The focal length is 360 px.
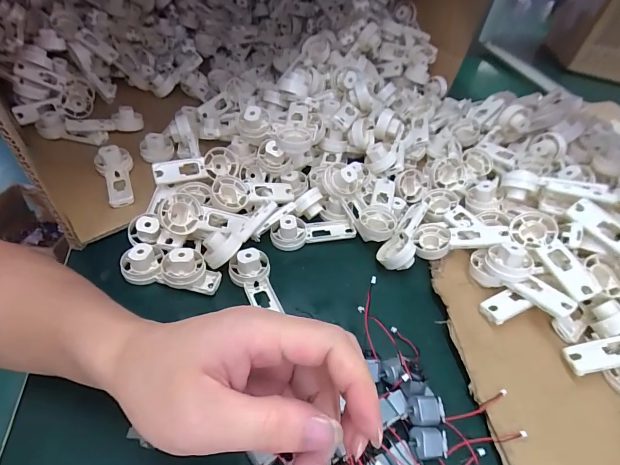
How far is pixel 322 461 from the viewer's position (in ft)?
0.551

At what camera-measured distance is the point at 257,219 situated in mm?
376

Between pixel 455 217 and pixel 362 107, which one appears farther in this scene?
pixel 362 107

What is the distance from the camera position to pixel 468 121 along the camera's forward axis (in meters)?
0.535

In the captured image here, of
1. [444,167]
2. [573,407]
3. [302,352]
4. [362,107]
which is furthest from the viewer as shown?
[362,107]

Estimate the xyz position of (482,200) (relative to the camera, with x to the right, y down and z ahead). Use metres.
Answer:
(0.193, -0.036, 0.402)

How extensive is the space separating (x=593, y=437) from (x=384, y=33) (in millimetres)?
609

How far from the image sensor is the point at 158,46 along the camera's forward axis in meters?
0.628

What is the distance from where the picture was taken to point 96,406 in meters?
0.264

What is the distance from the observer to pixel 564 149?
0.443 meters

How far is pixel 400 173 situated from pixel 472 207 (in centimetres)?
9.2

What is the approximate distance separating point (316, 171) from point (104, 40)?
39.3cm

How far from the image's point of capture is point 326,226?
41.1cm

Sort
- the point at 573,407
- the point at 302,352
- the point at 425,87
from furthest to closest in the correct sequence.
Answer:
1. the point at 425,87
2. the point at 573,407
3. the point at 302,352

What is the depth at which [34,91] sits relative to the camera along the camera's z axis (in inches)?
18.93

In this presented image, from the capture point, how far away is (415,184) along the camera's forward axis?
0.450m

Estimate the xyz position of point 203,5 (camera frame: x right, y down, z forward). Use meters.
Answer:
(-0.211, -0.450, 0.710)

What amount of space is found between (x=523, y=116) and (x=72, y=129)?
0.597 metres

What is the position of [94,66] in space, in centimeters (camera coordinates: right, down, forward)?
(-33.3, -25.6, 55.5)

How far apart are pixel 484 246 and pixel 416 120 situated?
0.245m

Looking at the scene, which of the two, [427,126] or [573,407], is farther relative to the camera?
[427,126]

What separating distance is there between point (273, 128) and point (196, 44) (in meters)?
0.333

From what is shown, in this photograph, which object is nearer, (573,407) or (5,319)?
(5,319)
